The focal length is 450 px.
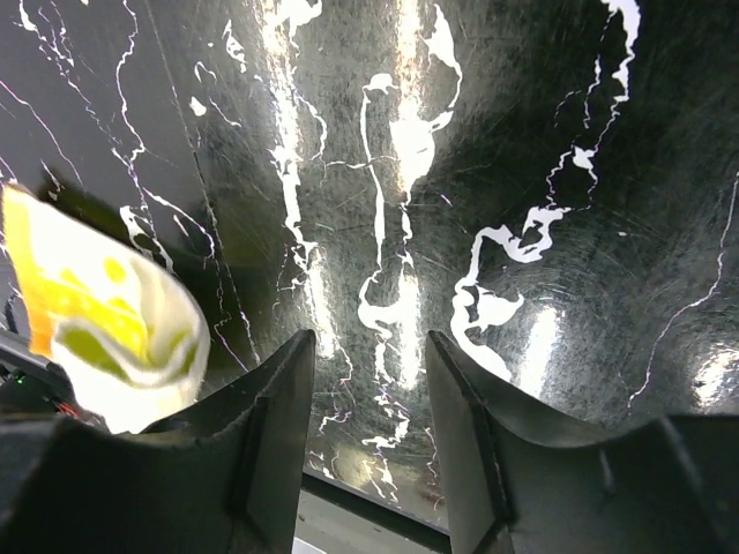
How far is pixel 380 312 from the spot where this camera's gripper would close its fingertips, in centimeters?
3.4

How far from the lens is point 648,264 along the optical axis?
0.122 meters

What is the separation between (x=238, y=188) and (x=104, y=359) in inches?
5.22

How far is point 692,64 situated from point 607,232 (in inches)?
1.70

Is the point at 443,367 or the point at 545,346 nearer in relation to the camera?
the point at 443,367

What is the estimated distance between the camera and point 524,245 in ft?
0.442

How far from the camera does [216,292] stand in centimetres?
22.6

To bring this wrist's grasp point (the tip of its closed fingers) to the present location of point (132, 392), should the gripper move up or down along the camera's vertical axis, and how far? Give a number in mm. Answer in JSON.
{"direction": "down", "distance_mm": 38}

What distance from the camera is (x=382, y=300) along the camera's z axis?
177 millimetres

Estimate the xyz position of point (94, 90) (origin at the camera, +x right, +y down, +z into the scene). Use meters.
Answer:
(-0.108, -0.074, 0.173)

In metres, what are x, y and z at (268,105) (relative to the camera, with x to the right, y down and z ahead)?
(-0.034, -0.056, 0.143)

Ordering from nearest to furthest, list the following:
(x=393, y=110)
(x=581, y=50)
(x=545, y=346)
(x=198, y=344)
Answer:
(x=581, y=50) → (x=393, y=110) → (x=545, y=346) → (x=198, y=344)

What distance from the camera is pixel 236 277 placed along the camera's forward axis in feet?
0.692

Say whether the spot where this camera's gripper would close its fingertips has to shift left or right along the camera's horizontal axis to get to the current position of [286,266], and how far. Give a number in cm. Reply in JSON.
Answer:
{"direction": "left", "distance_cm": 3.5}

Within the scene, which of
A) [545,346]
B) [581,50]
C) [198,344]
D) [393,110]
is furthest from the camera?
[198,344]

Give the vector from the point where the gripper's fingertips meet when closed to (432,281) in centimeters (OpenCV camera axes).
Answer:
(2.2, -2.0, 1.0)

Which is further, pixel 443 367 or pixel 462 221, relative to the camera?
pixel 462 221

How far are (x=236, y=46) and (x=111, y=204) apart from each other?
0.125 meters

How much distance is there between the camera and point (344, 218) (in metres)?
0.159

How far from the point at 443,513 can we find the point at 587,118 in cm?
24.6

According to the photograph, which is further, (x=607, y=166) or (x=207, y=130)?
(x=207, y=130)

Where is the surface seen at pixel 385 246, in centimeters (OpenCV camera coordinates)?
(0.4, -1.2, 15.9)

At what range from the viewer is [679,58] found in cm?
9.2

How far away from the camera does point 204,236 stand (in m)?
0.201

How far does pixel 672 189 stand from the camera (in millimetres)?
108

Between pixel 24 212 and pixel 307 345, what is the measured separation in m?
0.198

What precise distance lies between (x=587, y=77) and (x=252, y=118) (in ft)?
0.331
